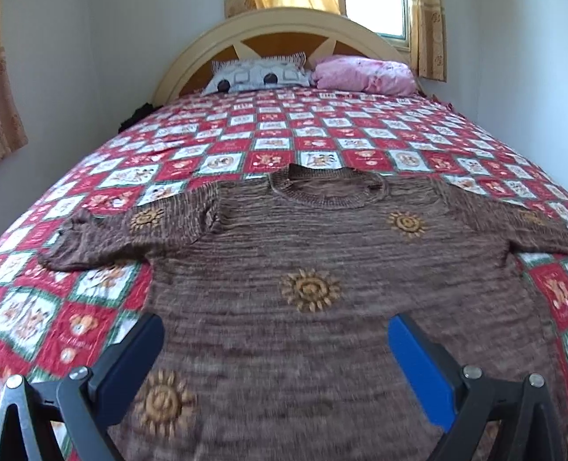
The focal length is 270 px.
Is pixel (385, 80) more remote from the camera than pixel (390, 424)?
yes
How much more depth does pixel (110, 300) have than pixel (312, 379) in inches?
3 inches
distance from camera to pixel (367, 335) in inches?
8 inches
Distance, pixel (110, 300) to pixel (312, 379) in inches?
9 inches
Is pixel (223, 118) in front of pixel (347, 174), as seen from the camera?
no
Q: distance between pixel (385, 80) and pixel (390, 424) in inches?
59 inches
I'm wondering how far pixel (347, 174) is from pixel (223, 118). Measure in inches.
24 inches
